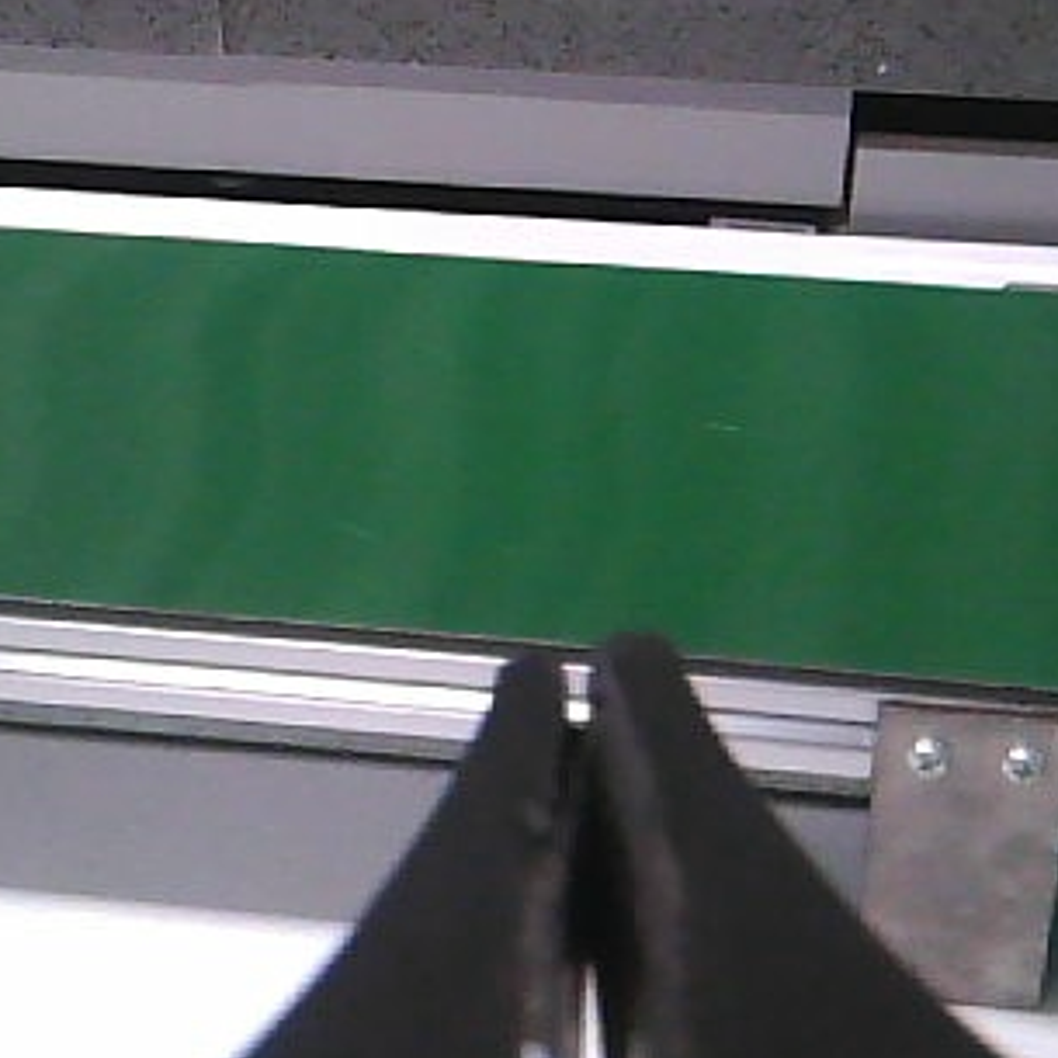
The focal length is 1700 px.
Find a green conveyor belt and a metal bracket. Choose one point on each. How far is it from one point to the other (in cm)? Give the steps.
Green conveyor belt: at (407, 424), depth ≈ 36.3 cm
Metal bracket: at (969, 834), depth ≈ 30.0 cm
Difference across the image ≈ 12.4 cm
Depth difference = 36.3 − 30.0 = 6.3 cm
Total distance = √(difference across the image² + depth difference²) = √(12.4² + 6.3²) = 13.9 cm
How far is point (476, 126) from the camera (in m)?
0.612
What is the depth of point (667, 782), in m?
0.092
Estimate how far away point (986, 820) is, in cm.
29.8
